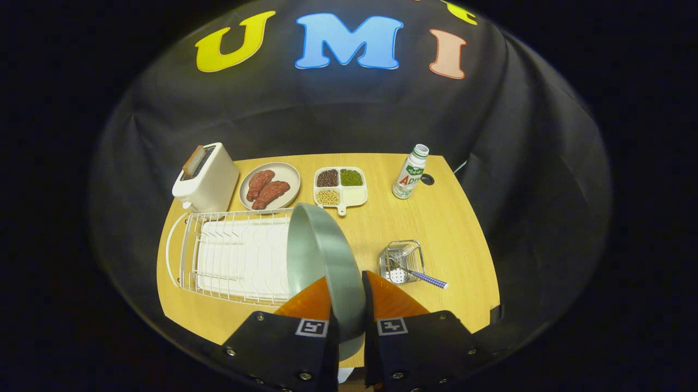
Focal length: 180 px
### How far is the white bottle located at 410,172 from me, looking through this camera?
44 cm

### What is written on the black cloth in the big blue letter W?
The big blue letter on the black cloth is an M, not a W.

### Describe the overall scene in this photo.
A wide-angle view from a gripper shows a light wooden table set against black cloth with large colourful letters on it. On the table are a toaster, a plate of reddish-brown food, a divided tray of small items, a bottle, a wire rack and a small metal basket. The gripper's orange fingers are holding a pale green dish in the foreground.

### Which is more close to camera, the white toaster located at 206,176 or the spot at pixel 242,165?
The white toaster located at 206,176

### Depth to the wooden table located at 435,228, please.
48 cm

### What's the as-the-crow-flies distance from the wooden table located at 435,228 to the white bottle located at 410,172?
20 cm

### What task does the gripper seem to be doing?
Handling a dish near a drying rack

